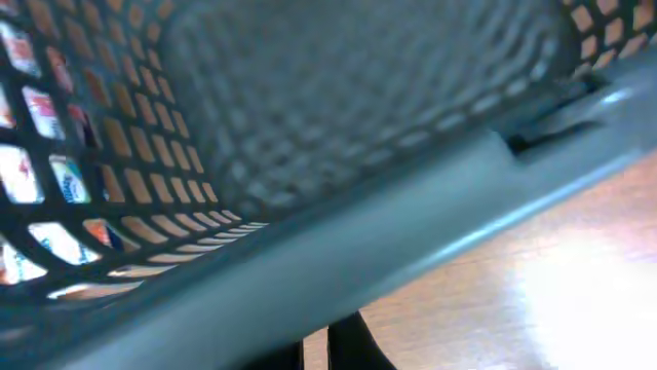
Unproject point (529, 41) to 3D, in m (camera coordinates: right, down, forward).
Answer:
(0.190, -0.137, 0.313)

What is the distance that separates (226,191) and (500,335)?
286mm

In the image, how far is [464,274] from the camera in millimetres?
316

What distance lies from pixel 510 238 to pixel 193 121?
0.32 meters

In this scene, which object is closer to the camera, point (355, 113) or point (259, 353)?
point (259, 353)

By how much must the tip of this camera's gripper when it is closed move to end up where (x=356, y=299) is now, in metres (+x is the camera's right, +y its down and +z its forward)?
(0.006, -0.014, -0.036)

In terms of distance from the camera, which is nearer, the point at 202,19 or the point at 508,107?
the point at 508,107

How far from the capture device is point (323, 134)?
30.9 centimetres

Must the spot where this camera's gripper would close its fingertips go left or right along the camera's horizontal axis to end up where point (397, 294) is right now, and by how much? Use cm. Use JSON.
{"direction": "right", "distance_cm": 6.6}

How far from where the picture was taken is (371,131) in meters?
0.31

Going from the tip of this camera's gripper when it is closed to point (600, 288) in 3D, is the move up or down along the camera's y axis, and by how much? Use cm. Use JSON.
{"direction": "down", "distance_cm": 6.2}

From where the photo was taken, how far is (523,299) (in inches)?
12.25

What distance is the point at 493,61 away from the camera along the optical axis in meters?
0.31

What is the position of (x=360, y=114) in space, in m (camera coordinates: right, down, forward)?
(0.030, -0.066, 0.310)

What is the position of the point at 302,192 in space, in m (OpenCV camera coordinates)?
(-0.024, 0.006, 0.302)

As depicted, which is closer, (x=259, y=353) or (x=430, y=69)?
(x=259, y=353)

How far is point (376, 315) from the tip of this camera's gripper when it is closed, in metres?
0.24

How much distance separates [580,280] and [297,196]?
0.28 m

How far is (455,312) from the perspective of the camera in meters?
0.31

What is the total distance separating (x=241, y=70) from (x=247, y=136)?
66mm

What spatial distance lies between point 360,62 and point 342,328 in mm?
290

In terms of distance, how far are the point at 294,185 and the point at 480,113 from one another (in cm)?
18.4

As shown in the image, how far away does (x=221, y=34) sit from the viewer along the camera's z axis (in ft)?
1.07

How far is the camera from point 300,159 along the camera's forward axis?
307 millimetres

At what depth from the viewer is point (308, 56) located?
320 millimetres
